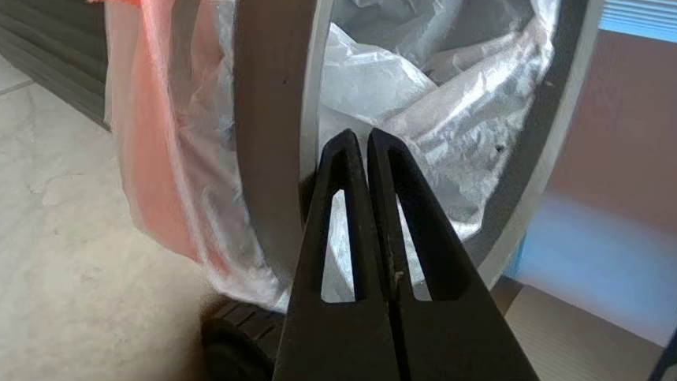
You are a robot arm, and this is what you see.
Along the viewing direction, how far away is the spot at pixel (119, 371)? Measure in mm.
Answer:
486mm
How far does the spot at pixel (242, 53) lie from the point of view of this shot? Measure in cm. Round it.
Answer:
11cm
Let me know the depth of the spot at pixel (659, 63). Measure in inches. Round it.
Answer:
42in
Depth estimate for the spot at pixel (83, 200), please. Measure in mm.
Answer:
404mm
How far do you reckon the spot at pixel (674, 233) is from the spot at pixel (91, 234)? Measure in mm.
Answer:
1218mm
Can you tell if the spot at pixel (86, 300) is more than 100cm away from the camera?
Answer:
no
